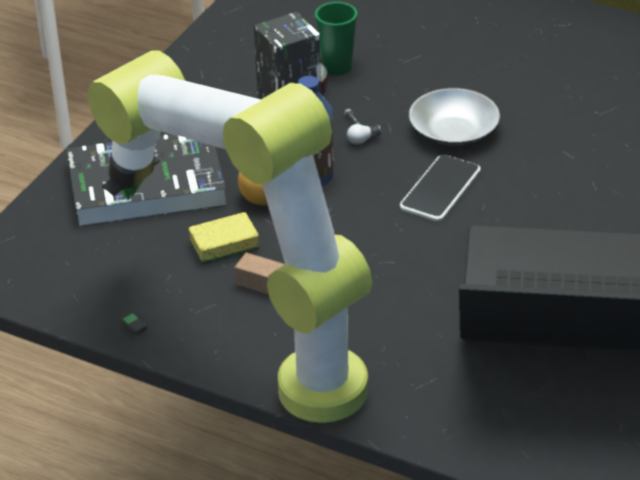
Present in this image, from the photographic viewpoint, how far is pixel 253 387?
8.157ft

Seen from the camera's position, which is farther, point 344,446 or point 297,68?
point 297,68

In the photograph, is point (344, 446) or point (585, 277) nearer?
point (344, 446)

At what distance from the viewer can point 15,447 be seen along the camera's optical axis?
3550 mm

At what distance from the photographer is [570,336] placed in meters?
2.489

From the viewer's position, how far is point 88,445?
355.0cm

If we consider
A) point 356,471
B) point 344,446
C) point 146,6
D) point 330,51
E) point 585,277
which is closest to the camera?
point 344,446

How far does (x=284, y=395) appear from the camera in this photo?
2435mm

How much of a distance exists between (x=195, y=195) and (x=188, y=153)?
0.317 feet

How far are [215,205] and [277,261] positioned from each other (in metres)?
0.161

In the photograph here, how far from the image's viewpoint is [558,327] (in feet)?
8.053

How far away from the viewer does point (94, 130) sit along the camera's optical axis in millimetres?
2940

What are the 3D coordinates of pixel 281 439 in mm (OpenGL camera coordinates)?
(-74, -382, -3549)

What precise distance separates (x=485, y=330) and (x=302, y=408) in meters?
0.275

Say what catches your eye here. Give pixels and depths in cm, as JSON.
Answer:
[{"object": "cup", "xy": [336, 36], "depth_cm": 298.1}, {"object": "book", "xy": [159, 194], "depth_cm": 275.8}]

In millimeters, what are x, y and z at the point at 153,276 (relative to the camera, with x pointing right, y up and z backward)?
(-239, -52, -2665)

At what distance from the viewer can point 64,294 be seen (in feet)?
8.662

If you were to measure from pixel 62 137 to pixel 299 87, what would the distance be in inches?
81.87
